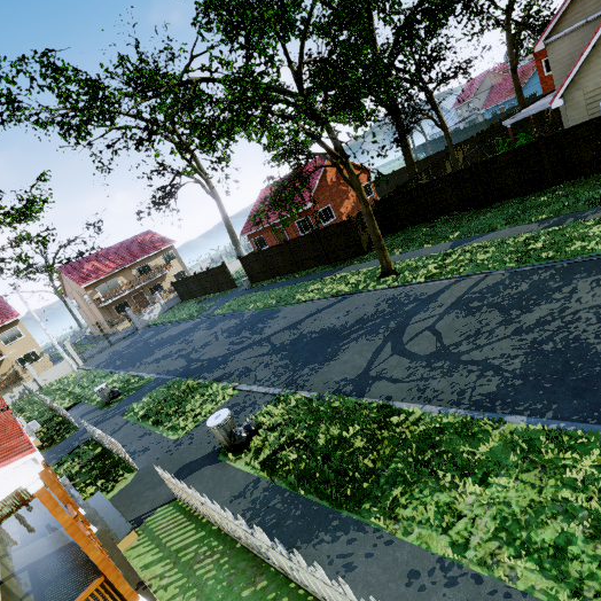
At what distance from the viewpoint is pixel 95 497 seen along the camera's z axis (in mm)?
9977

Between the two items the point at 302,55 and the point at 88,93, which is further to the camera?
the point at 302,55

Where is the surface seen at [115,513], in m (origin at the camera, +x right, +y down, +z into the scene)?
(-4.46, 5.14, 8.84)

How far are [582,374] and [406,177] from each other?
3938cm

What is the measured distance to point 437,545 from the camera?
502cm

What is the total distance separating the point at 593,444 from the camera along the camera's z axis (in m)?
5.43

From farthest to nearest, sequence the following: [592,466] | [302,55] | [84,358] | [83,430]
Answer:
[84,358]
[83,430]
[302,55]
[592,466]

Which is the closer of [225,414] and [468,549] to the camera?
[468,549]

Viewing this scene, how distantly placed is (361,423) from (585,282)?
6.89 meters

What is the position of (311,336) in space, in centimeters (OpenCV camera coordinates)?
(45, 145, 1463)

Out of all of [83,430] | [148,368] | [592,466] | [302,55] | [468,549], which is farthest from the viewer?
[148,368]

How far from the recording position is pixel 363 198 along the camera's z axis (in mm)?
16233

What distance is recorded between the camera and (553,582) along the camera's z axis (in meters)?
4.07

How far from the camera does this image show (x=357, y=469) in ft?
23.0

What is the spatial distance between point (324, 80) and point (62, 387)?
89.6ft

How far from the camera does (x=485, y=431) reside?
6.54 meters

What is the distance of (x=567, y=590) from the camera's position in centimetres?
385

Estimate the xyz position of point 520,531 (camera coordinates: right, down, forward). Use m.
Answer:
(2.89, 3.04, 4.71)

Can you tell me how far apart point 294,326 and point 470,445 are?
10976mm

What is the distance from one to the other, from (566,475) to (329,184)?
102 feet

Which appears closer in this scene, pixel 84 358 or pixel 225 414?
pixel 225 414

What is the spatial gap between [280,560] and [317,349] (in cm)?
822

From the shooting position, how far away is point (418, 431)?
7267 mm
